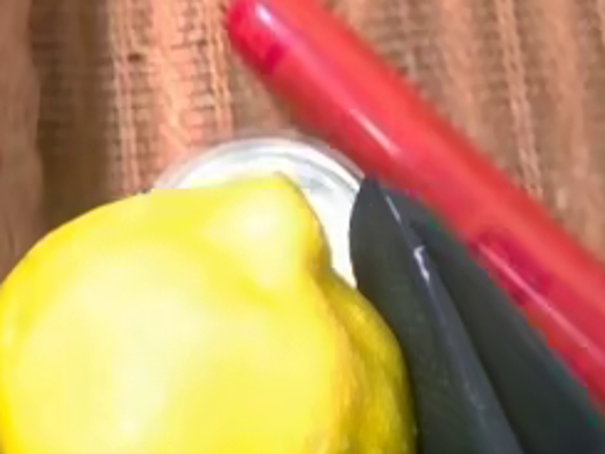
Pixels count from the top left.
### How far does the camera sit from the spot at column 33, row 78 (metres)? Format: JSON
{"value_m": 0.242}

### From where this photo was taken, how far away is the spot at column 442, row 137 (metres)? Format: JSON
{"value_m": 0.230}

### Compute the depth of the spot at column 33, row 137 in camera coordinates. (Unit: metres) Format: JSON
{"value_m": 0.233}

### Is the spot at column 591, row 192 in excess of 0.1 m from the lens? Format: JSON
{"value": true}

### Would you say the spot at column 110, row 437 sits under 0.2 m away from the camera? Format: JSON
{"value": true}

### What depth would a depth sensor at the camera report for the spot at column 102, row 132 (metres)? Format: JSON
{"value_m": 0.250}

